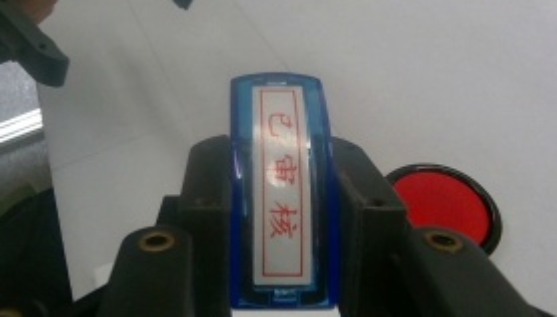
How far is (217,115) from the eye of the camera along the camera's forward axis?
331mm

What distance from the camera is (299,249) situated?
8.5 cm

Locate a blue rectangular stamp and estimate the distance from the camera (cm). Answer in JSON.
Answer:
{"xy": [281, 199], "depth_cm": 8.7}

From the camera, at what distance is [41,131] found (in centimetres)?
126.9

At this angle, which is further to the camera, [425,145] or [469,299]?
[425,145]

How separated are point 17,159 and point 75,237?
1140 mm

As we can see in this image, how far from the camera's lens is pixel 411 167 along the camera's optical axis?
27.9 centimetres

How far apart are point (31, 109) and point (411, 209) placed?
55.09 inches

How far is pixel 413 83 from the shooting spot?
1.128 ft

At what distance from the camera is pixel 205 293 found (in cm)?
7.6

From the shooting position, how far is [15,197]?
3.706 ft

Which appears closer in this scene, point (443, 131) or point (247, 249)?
point (247, 249)

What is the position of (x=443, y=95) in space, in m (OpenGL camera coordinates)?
(0.121, 0.047, -0.335)

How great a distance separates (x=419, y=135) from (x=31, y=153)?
1.236 metres

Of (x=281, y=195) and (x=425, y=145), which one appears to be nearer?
(x=281, y=195)

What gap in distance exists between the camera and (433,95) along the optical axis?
335mm

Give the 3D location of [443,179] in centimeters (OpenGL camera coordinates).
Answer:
(9.9, -1.2, -27.4)

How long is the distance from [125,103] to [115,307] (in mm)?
313
